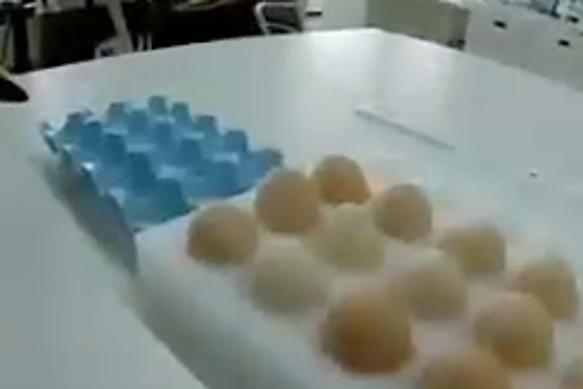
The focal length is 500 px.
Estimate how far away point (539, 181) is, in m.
0.497
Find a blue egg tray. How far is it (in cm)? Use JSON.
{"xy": [148, 160], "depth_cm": 34.9}
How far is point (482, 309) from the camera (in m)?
0.226
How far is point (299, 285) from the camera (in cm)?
23.6
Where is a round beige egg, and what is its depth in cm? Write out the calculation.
Position in the image: (223, 231)
Endpoints: (188, 234), (257, 234)
Apparent size = 257 - 188 = 69 px
Physical size ≈ 3.9 cm
Depth = focal length × physical size / apparent size = 500 × 3.9 / 69 = 28.3 cm
